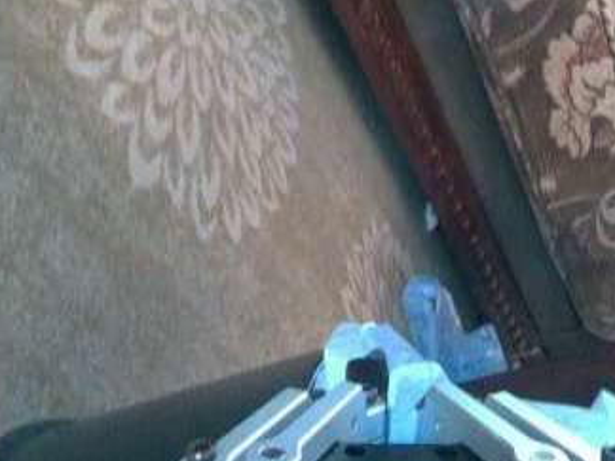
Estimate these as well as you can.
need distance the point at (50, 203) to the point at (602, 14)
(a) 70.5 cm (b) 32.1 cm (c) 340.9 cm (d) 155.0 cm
(a) 70.5 cm
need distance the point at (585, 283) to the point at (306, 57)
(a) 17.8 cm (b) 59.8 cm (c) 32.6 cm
(b) 59.8 cm
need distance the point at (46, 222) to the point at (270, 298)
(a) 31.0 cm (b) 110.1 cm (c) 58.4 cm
(a) 31.0 cm
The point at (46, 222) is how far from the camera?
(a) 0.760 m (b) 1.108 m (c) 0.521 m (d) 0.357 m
(c) 0.521 m
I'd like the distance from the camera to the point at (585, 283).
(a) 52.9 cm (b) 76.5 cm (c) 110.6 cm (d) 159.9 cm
(c) 110.6 cm
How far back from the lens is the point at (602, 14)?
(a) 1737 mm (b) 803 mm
(b) 803 mm
